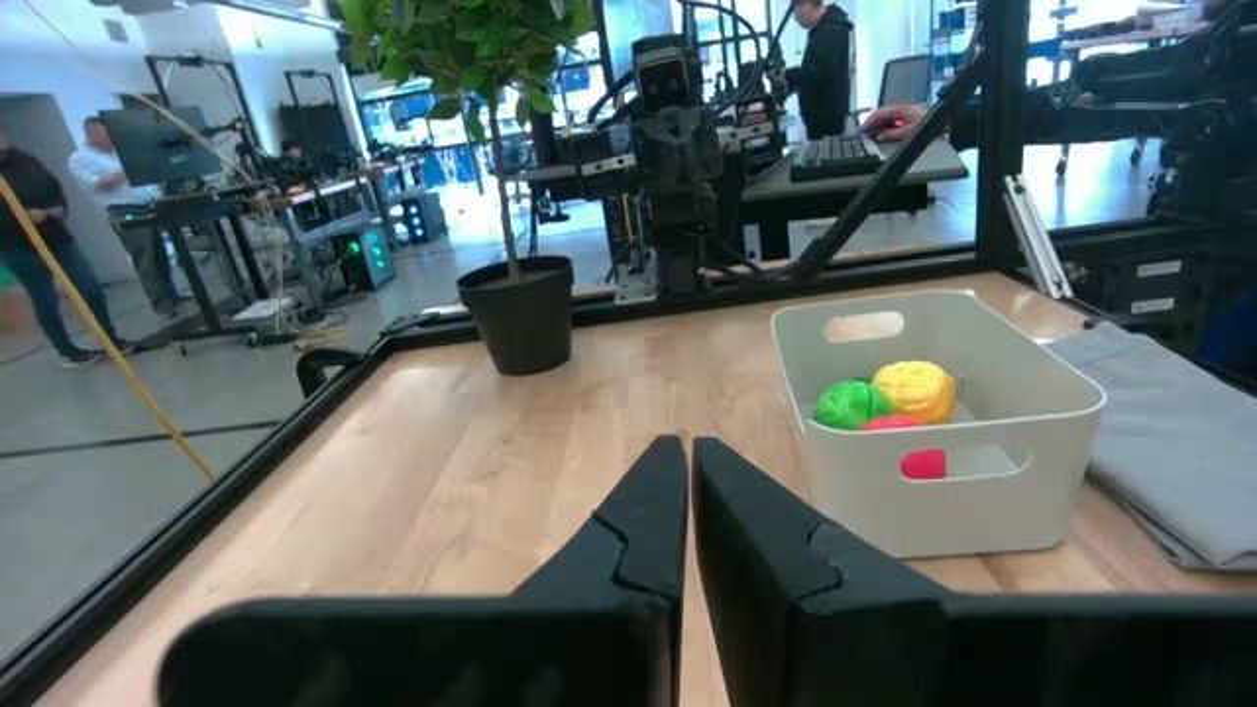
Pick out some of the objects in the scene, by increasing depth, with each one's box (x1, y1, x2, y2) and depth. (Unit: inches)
1. white plastic bin: [772, 291, 1106, 558]; 11.6 in
2. red toy: [862, 414, 947, 481]; 12.3 in
3. gray folded cloth: [1049, 324, 1257, 571]; 14.6 in
4. green toy: [813, 381, 892, 430]; 15.8 in
5. yellow toy: [872, 361, 956, 424]; 16.0 in
6. potted plant: [342, 0, 595, 375]; 20.3 in
7. black keyboard: [792, 136, 884, 183]; 44.3 in
8. black computer monitor: [100, 106, 222, 187]; 142.3 in
9. office chair: [850, 55, 933, 124]; 155.6 in
10. black computer monitor: [279, 102, 354, 155]; 178.6 in
11. black computer tower: [332, 228, 395, 291]; 178.6 in
12. black computer tower: [414, 192, 448, 242]; 206.4 in

